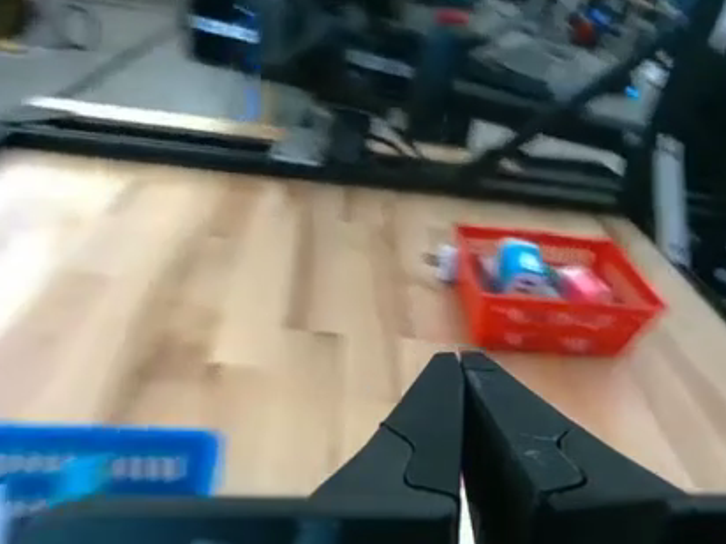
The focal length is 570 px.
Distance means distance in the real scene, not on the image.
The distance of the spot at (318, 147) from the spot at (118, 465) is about 486 millimetres.
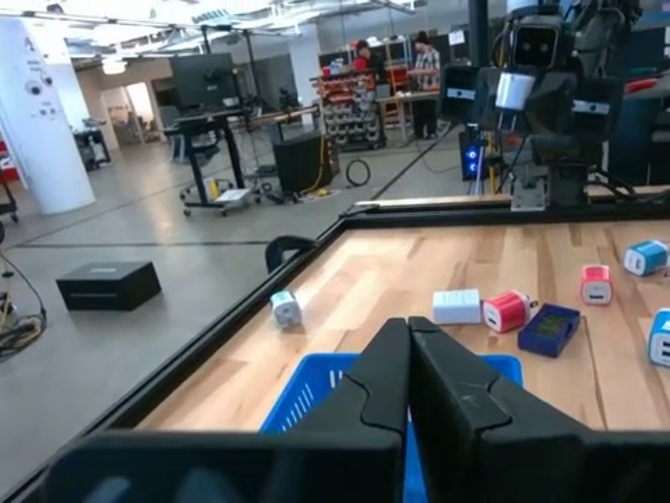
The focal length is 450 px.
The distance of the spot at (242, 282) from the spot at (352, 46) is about 3032 millimetres.
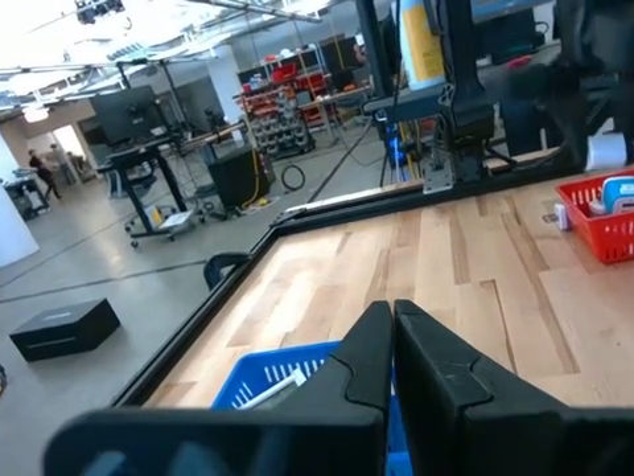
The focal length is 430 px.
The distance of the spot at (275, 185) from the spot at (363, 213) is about 4154 millimetres.
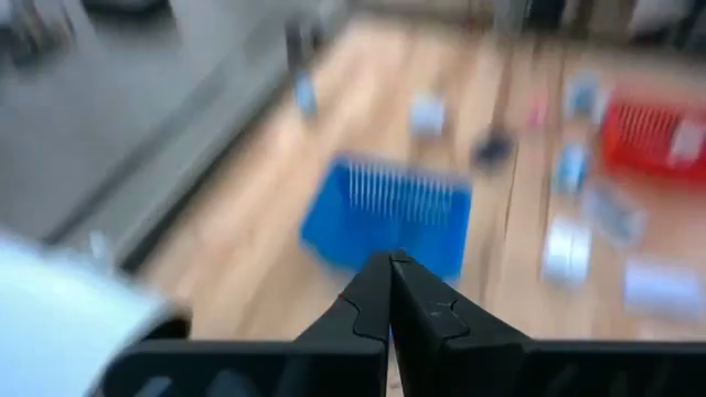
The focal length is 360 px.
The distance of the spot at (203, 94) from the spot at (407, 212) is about 1808 millimetres.
